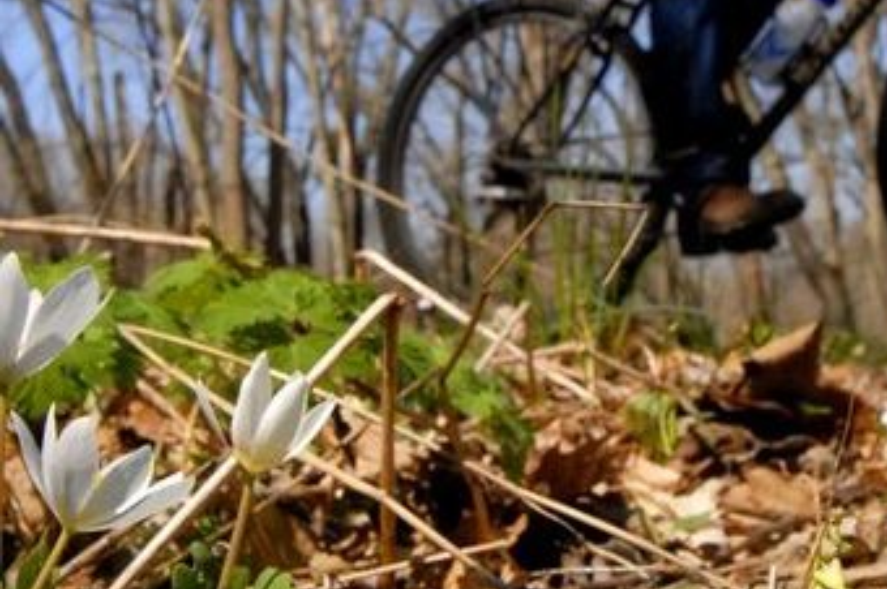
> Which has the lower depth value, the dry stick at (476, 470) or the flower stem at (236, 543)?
flower stem
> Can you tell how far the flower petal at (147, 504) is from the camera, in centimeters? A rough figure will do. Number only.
54
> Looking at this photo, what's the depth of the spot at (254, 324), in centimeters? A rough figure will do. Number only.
87
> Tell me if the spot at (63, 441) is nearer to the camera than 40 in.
yes
